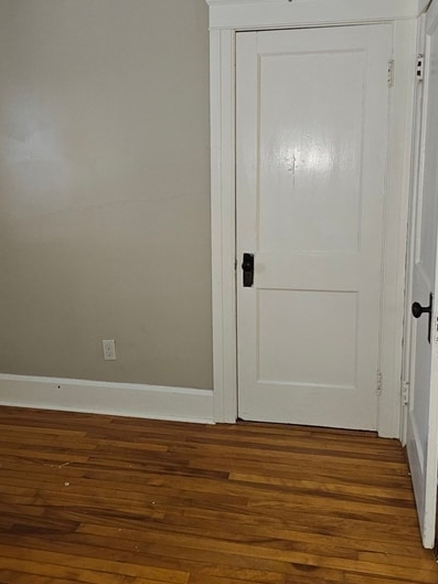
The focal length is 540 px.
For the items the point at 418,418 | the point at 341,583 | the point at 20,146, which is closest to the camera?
the point at 341,583

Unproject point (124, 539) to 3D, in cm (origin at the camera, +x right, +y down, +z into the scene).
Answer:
(-37, 95, 216)

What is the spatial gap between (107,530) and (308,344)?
4.32 ft

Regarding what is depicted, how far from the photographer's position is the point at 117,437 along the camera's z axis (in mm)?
2894

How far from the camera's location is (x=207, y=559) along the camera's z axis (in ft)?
6.76

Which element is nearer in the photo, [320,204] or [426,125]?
[426,125]

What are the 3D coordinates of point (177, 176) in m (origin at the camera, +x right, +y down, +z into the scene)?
(-0.22, -0.60, 2.76)

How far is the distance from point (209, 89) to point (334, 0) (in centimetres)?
70

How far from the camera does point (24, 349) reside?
3174 mm

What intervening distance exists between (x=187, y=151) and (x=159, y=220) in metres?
0.39

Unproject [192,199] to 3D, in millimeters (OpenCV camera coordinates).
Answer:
(-138, -482, 2779)

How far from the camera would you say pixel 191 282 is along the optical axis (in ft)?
9.50

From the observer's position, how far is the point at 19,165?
114 inches

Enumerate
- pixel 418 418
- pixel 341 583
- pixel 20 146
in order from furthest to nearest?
pixel 20 146 → pixel 418 418 → pixel 341 583

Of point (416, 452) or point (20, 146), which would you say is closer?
point (416, 452)

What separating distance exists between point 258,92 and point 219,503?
74.5 inches

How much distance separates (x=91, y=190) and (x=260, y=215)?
0.92 m

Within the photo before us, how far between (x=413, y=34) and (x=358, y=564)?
2.20 m

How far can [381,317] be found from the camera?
2.77 meters

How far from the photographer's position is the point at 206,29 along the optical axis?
2.55m

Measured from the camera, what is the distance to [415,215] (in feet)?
8.16

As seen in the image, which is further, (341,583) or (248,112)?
(248,112)

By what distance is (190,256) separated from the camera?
286 centimetres
